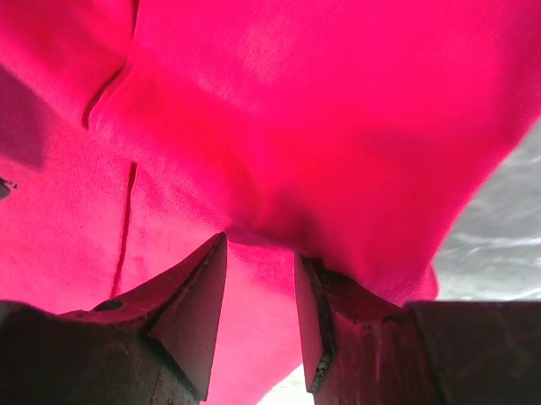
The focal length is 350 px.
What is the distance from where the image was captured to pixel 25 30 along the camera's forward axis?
0.107 m

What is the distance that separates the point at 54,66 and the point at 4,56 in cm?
1.7

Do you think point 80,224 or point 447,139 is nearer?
point 447,139

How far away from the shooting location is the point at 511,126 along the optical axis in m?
0.098

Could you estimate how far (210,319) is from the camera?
0.379 feet

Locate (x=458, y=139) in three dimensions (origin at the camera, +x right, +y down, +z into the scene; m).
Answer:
(0.056, -0.019, 0.104)

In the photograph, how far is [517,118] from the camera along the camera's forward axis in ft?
0.315

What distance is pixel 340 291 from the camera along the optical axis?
8.7cm

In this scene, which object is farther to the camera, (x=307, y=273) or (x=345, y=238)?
(x=345, y=238)

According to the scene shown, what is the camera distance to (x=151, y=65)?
0.362ft

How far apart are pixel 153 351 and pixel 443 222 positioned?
9.8 cm

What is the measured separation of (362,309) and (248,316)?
0.413 feet

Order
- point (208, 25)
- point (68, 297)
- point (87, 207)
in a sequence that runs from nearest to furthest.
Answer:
point (208, 25) < point (87, 207) < point (68, 297)

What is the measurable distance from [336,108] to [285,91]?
1.7cm

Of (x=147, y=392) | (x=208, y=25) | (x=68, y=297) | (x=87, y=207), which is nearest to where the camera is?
(x=147, y=392)

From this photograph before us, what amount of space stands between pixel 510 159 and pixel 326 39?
0.221ft

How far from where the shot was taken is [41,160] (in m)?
0.156

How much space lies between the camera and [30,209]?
182 millimetres

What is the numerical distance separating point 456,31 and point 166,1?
78 mm

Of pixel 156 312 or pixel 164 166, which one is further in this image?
pixel 164 166

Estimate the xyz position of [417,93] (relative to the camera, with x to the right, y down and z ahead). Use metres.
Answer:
(0.042, -0.031, 0.099)

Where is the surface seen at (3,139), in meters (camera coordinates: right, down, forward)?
(-0.118, -0.028, 0.154)

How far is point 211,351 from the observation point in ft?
0.391
